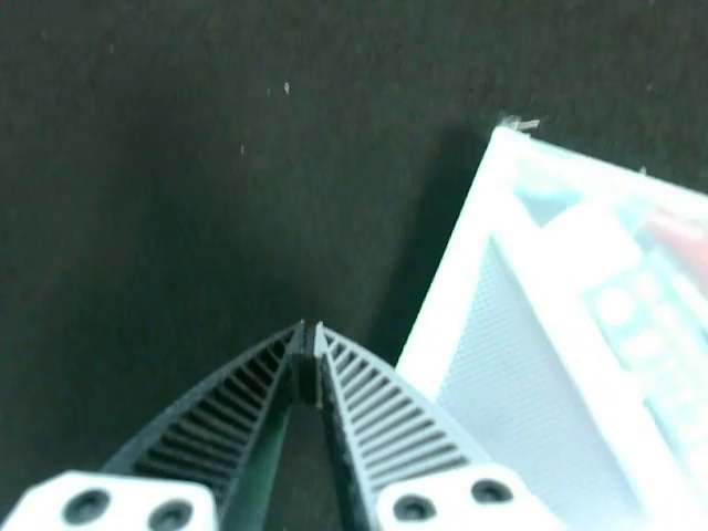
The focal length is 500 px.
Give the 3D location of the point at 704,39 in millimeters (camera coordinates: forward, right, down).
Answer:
(207, 146, -94)

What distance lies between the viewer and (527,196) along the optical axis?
0.676 feet

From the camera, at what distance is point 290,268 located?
0.660 feet

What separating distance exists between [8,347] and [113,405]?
0.177 ft

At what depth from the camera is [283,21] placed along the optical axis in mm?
232

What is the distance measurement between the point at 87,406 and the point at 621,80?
252 millimetres

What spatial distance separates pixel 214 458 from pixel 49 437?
145 millimetres

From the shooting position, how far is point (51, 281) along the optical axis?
0.21m

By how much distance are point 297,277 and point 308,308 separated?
0.044ft

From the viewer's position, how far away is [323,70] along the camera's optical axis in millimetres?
221

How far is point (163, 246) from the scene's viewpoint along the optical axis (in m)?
0.21

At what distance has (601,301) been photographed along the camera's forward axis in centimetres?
19.8

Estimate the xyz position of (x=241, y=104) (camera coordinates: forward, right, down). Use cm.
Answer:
(22.2, -5.0, -7.0)

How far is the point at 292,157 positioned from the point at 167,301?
79 millimetres

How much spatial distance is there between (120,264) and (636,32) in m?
0.24

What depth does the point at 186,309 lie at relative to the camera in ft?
0.66

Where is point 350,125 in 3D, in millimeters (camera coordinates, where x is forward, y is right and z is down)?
(212, -2, -59)

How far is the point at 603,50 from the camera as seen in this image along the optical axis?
8.33 inches
